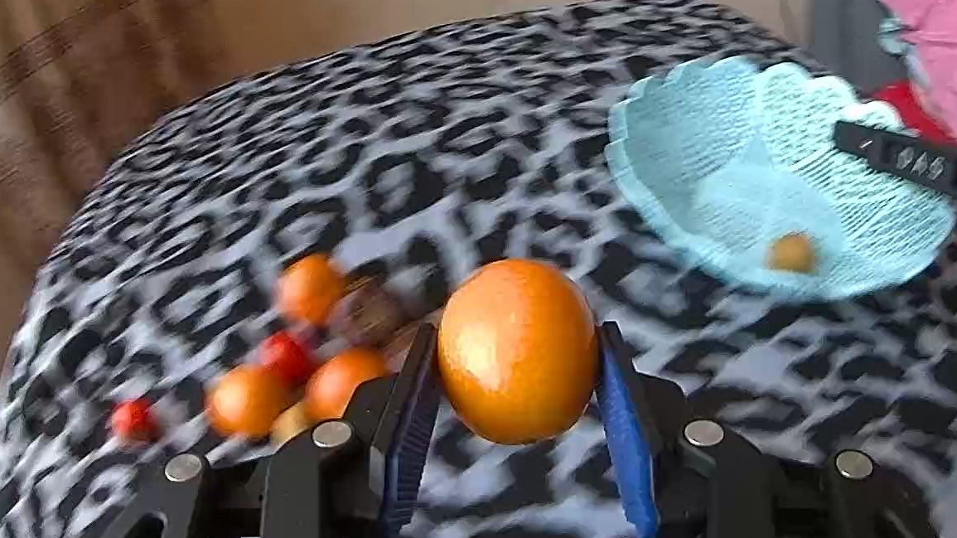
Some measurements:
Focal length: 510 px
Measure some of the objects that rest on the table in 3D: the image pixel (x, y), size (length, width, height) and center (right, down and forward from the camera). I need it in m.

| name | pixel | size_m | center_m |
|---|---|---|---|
| red cherry tomato | [133, 420] | [0.033, 0.018, 0.017] | [-0.197, 0.095, 0.234] |

